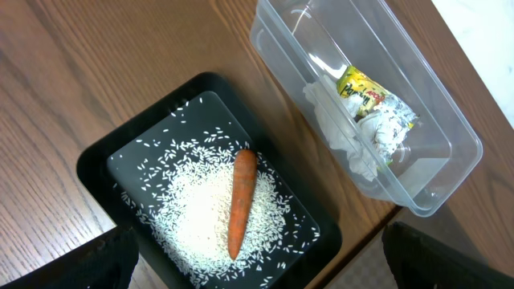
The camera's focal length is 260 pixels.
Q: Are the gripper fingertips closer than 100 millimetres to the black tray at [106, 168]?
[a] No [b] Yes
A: a
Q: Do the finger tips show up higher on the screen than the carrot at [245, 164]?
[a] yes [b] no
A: b
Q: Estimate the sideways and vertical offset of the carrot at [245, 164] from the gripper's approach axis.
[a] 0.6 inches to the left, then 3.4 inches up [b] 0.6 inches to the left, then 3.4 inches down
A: b
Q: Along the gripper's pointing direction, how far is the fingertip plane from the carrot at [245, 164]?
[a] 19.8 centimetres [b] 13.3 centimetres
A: a
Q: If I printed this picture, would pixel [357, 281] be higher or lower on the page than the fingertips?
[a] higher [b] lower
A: b
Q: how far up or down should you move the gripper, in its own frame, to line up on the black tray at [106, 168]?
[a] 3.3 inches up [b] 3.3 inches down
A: b
